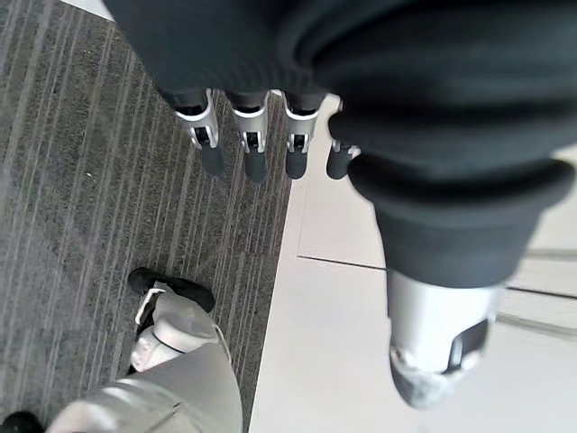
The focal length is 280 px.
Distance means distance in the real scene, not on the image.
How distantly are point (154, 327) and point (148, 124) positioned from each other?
45.6 centimetres

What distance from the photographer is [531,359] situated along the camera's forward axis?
23.3cm

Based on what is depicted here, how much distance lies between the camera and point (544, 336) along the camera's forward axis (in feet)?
0.74

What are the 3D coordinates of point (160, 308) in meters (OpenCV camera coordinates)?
(-0.204, 0.116, 0.429)

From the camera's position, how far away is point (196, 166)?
0.66 m

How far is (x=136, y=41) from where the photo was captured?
61 millimetres

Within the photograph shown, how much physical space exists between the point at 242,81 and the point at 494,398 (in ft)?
1.06

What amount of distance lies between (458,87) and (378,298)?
0.39 metres

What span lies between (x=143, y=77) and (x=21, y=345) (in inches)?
23.24

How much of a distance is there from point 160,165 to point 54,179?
19.4cm

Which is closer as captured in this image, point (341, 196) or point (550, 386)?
point (550, 386)

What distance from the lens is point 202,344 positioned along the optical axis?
14.02 inches

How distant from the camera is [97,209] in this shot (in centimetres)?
57.9

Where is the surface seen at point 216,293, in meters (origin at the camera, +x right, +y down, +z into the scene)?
(-0.183, 0.146, 0.664)

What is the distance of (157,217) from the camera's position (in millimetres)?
621

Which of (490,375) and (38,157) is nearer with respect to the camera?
(490,375)

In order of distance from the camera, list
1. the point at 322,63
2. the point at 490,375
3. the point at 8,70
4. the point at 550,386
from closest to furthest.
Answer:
the point at 322,63 → the point at 550,386 → the point at 490,375 → the point at 8,70

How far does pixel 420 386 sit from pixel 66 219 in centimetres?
69.0

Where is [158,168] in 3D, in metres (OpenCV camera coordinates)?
(-0.301, -0.140, 0.625)

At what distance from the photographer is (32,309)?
0.54m

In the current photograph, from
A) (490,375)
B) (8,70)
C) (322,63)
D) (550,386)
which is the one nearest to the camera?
(322,63)

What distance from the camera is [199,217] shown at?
25.79 inches

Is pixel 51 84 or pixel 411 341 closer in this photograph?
pixel 411 341
